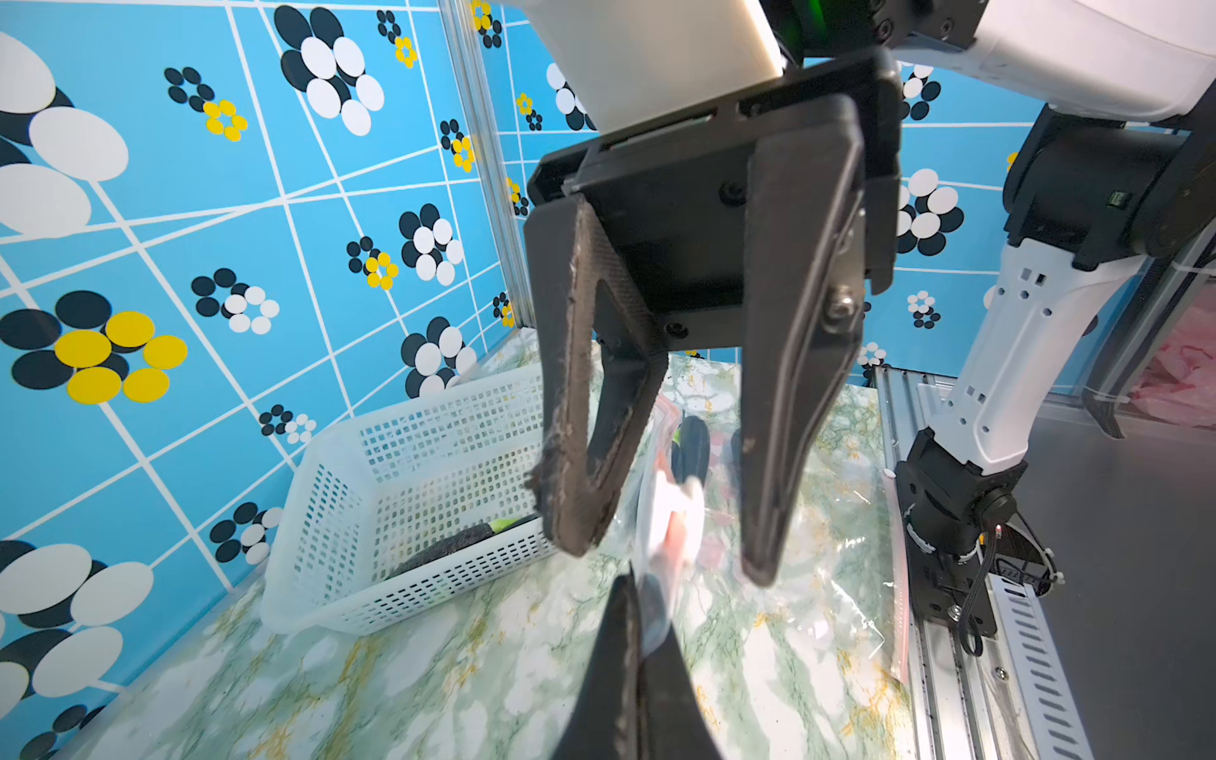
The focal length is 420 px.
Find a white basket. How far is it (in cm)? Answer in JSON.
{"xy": [421, 500], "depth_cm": 58.8}
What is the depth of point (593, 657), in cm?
7.1
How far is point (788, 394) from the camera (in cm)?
8.1
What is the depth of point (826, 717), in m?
0.377
